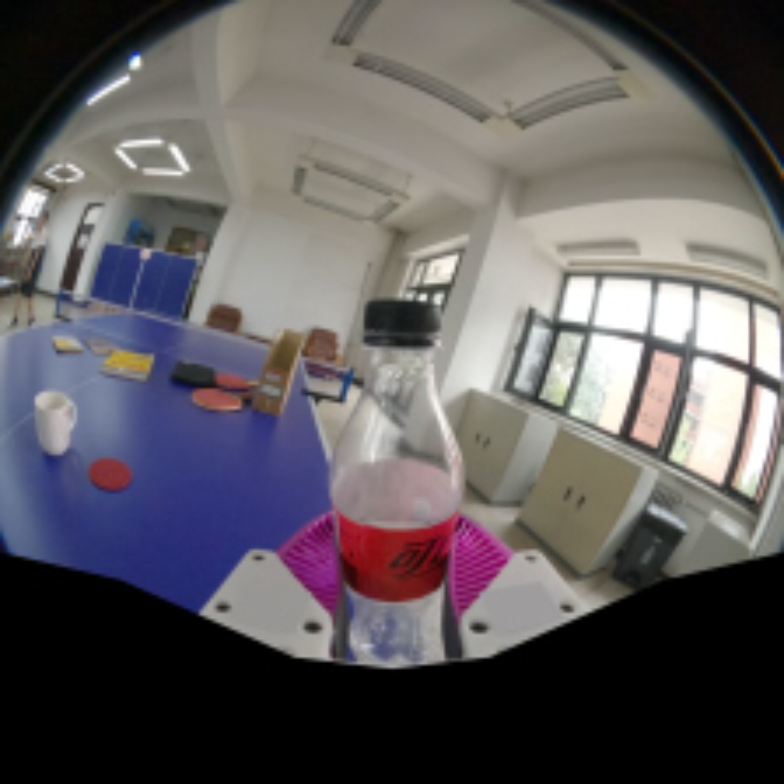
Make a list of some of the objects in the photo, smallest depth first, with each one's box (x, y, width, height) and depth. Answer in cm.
1. red round coaster: [192, 388, 50, 22], 79.1 cm
2. black pouch: [172, 360, 45, 28], 91.8 cm
3. brown cardboard box: [252, 329, 52, 87], 93.5 cm
4. red round coaster: [217, 371, 35, 21], 101.7 cm
5. beige metal cabinet: [518, 430, 140, 144], 182.1 cm
6. beige metal cabinet: [455, 388, 101, 116], 267.2 cm
7. brown chair: [206, 304, 36, 28], 528.6 cm
8. brown chair: [301, 329, 39, 35], 627.5 cm

